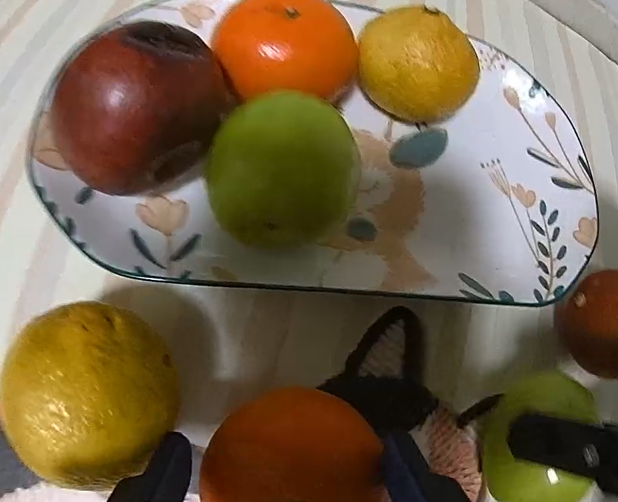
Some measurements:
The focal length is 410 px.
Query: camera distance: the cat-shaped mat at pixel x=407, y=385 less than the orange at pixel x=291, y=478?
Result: No.
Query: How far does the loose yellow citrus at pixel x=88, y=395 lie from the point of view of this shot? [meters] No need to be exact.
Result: 0.09 meters.
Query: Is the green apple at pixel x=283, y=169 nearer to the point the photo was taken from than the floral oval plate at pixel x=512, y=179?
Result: Yes.
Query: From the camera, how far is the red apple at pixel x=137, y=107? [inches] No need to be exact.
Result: 4 inches.
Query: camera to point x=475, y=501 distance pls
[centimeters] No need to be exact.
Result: 15 centimeters.
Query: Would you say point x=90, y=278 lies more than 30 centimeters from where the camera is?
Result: No.
